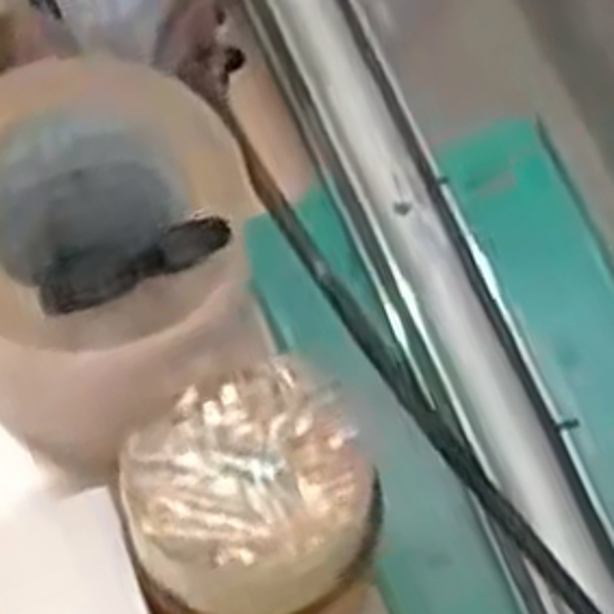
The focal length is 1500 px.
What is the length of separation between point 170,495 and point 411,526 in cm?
17.5

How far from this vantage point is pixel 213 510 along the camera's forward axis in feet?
1.579

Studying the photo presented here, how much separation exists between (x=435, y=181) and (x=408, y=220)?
0.073 feet

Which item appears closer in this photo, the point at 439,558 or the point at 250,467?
the point at 250,467

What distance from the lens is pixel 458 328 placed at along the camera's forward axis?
58.0 centimetres

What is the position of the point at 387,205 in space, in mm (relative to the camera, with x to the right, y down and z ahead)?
(32, -40, 598)

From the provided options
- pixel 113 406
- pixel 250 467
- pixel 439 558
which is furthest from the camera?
pixel 439 558

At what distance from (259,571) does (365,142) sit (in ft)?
0.692

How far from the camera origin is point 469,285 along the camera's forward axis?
0.584 metres

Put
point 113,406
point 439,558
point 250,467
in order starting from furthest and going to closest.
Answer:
point 439,558 > point 113,406 > point 250,467

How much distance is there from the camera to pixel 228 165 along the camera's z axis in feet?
1.785

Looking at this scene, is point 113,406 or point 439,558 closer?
point 113,406

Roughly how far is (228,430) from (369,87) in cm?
19.2

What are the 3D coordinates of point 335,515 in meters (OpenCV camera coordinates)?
(0.009, 0.067, 0.483)

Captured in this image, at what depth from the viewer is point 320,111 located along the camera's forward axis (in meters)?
0.627

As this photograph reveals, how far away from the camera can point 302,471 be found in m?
0.491

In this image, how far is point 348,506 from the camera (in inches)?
19.11

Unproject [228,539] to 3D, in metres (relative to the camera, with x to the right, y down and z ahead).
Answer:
(-0.025, 0.074, 0.475)

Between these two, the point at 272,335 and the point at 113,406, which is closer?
the point at 113,406

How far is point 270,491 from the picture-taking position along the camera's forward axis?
0.486 meters

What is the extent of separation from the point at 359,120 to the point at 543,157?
91mm

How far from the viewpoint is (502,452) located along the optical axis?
0.563 m

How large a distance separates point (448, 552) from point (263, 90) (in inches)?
8.75
